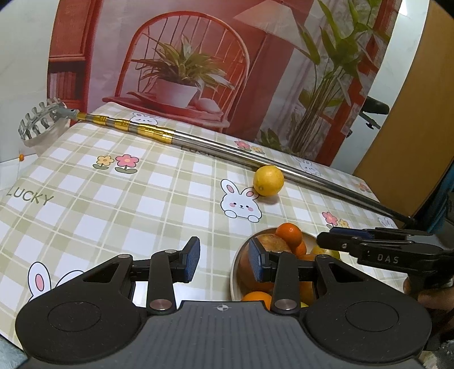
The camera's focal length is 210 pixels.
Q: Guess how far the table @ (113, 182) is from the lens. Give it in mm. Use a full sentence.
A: The camera sees the table @ (113, 182) at a depth of 290 mm.
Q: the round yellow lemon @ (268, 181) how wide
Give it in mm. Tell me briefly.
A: Width-wise, the round yellow lemon @ (268, 181) comes in at 58 mm.
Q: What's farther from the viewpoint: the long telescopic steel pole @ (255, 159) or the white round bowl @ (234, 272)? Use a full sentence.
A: Depth comparison of the long telescopic steel pole @ (255, 159) and the white round bowl @ (234, 272): the farther is the long telescopic steel pole.
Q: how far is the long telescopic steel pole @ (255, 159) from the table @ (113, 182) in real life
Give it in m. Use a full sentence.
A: The Euclidean distance from the table @ (113, 182) to the long telescopic steel pole @ (255, 159) measures 0.285 m.
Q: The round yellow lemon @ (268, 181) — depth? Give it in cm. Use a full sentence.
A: The camera sees the round yellow lemon @ (268, 181) at a depth of 35.8 cm.
